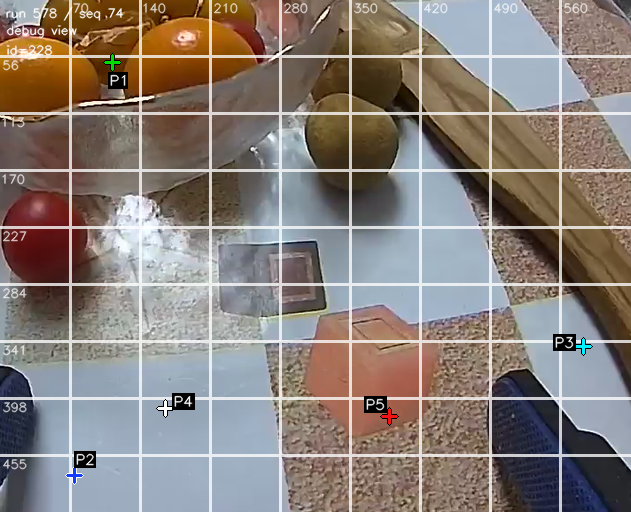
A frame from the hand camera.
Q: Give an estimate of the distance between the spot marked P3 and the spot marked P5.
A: 5.5 cm
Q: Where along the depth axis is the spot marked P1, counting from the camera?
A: 13.6 cm
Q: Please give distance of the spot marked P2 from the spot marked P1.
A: 10.7 cm
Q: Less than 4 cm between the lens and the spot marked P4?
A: no
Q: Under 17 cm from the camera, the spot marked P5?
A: yes
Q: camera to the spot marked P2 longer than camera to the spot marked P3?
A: no
